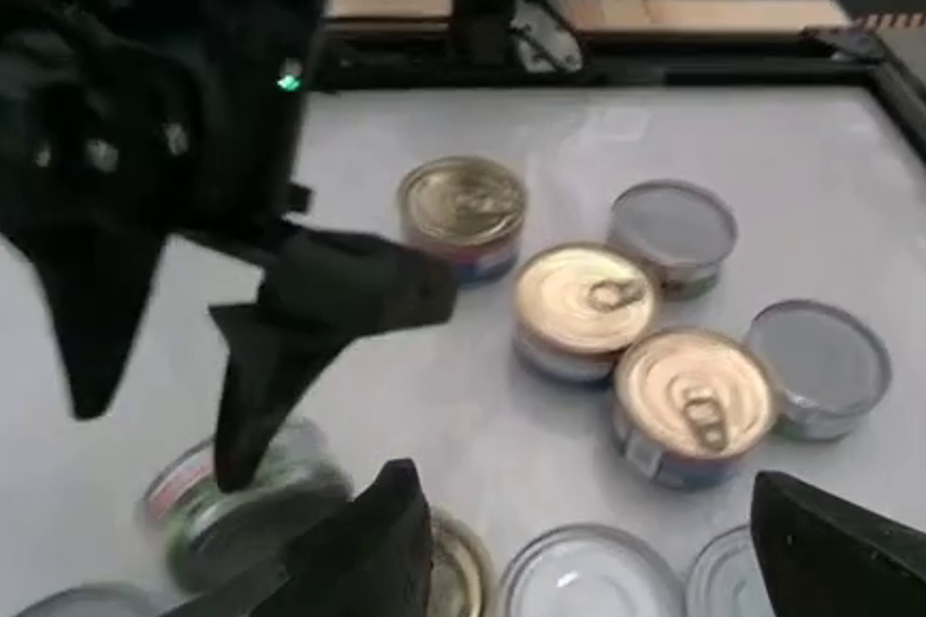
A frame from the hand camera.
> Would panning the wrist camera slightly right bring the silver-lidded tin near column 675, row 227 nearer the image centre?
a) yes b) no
a)
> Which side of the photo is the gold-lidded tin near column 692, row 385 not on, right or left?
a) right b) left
b)
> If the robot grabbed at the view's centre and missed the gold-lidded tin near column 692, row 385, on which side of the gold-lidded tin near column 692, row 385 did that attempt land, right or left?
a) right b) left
b)
